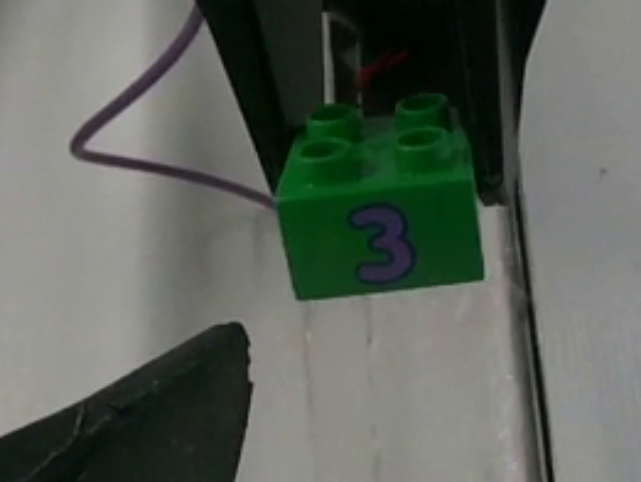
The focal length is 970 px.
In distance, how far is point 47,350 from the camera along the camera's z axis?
75.5cm

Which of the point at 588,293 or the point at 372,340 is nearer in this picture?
the point at 588,293

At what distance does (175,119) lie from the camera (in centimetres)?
73.8

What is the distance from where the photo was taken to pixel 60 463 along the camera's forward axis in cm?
9.6

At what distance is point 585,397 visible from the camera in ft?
1.41

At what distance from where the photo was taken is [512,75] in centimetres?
17.1

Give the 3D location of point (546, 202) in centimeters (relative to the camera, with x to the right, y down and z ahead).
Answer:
(11.4, -1.9, 47.8)

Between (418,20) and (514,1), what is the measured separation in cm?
39.3

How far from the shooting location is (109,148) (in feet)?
2.58

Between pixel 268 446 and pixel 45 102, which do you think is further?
pixel 45 102

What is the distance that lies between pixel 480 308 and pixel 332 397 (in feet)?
0.36

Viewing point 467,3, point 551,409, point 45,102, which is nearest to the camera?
point 467,3

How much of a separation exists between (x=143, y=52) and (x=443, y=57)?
325 mm

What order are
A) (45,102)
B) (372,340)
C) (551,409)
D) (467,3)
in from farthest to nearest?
(45,102)
(372,340)
(551,409)
(467,3)

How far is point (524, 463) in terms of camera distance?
43.7 centimetres

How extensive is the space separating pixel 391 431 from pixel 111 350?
0.896 ft

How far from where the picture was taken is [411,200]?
0.15m

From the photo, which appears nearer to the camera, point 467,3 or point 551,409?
point 467,3

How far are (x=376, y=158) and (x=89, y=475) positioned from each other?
0.08 m

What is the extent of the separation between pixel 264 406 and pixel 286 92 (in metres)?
0.43

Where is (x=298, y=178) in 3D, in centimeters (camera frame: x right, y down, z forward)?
(-0.3, -1.0, 15.7)

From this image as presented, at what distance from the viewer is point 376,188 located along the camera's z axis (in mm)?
150

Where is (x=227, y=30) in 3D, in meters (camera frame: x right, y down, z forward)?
(-0.015, -0.035, 0.165)
